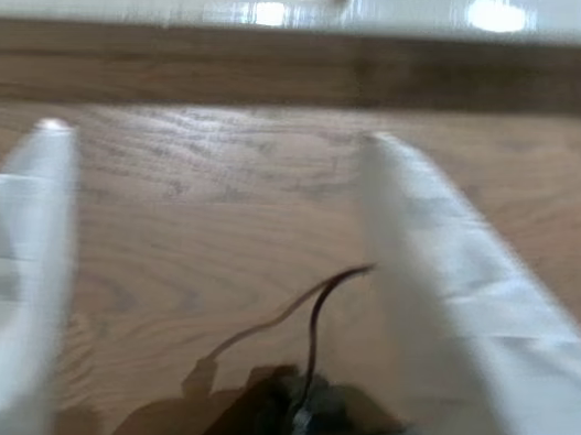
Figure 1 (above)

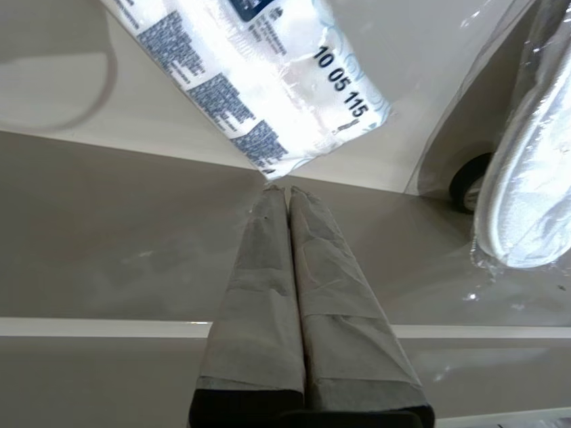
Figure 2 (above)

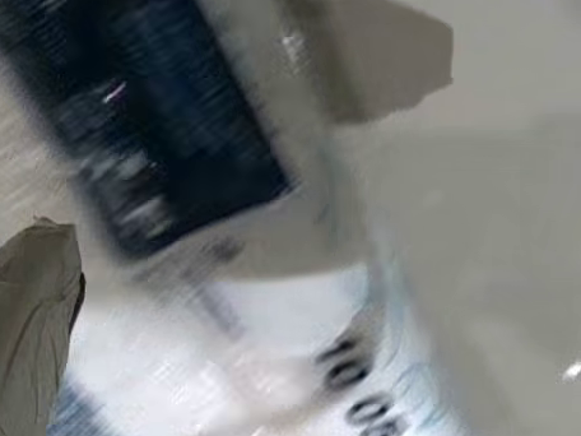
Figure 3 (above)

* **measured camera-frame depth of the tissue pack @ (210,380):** 6.9 in.
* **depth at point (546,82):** 8.3 in.
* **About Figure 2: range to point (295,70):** 10.4 in.
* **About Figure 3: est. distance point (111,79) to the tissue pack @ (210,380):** 2.7 in.
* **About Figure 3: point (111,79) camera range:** 5.6 in.
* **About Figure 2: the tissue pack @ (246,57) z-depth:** 9.8 in.
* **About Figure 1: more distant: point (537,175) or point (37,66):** Point (537,175).
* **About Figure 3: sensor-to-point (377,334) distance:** 6.9 in.
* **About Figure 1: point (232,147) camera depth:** 32.0 in.
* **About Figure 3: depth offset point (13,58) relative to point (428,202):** -3.3 in.
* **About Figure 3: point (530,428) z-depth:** 10.6 in.
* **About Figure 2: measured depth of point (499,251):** 14.8 in.
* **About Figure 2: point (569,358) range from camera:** 13.4 in.
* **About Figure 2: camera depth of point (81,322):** 8.0 in.
